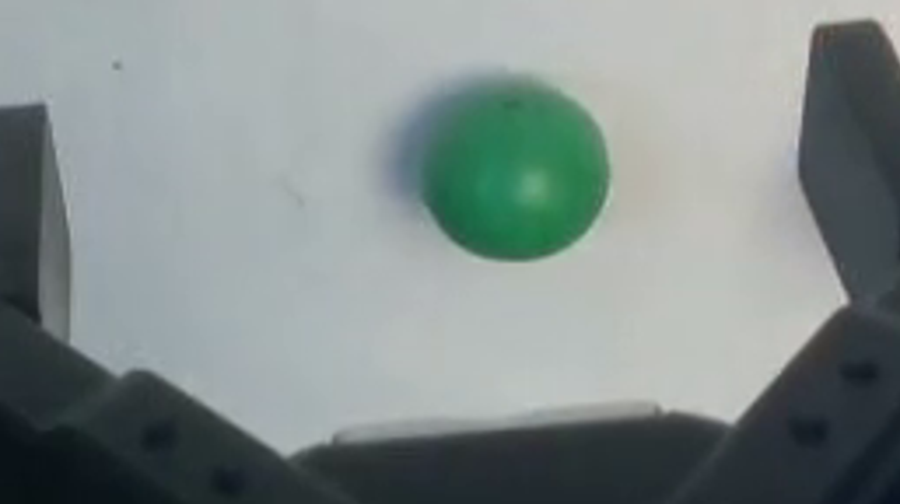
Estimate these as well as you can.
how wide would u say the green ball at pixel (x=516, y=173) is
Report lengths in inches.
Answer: 1.7 inches
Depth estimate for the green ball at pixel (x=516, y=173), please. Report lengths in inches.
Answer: 19.4 inches
